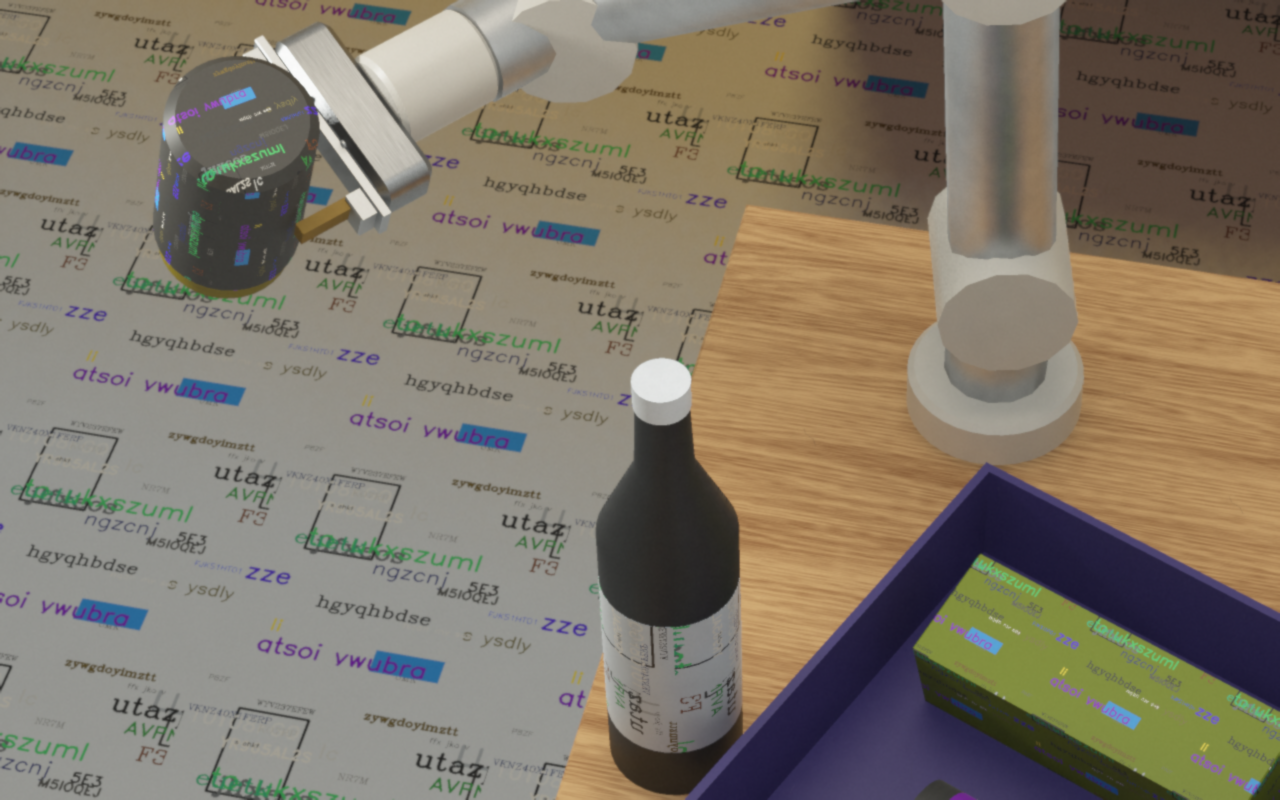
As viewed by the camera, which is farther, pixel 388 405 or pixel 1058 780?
pixel 388 405

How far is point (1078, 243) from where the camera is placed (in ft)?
10.975

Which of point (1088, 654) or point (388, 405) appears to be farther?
point (388, 405)

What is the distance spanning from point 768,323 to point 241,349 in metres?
1.237

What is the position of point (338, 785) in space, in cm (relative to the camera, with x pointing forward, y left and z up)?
(292.9, 26.1, -33.4)

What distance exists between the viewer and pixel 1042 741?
1.867 metres

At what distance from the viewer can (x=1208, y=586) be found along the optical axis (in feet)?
6.202

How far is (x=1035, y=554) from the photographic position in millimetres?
1974

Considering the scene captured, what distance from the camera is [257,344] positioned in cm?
328.9

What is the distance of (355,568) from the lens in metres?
3.094

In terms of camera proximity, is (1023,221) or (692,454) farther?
(1023,221)

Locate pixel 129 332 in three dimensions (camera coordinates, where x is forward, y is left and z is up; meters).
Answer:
(3.306, 0.499, 0.066)

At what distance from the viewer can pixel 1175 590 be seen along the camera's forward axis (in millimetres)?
1912

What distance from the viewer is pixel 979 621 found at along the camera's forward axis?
1879 millimetres

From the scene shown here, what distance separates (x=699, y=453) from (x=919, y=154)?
1421 millimetres

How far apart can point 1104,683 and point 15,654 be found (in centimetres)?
144.6

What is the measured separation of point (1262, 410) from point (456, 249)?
1.418 m
